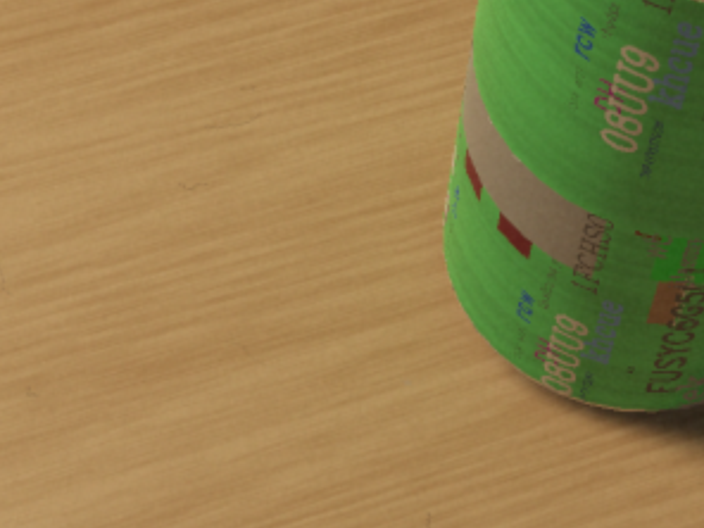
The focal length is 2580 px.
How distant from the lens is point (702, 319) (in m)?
0.405

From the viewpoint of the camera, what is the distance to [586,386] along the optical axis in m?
0.427

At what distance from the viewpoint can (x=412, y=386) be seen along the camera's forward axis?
0.436 m

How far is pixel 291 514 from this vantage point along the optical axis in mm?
423

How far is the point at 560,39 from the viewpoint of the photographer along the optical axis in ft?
1.176

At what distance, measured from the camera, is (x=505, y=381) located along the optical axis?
1.436ft

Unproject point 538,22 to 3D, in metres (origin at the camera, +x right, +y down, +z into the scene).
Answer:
(0.026, -0.034, 0.361)

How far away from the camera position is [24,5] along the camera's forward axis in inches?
18.60

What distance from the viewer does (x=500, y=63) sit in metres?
0.380

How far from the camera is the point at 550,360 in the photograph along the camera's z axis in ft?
1.394
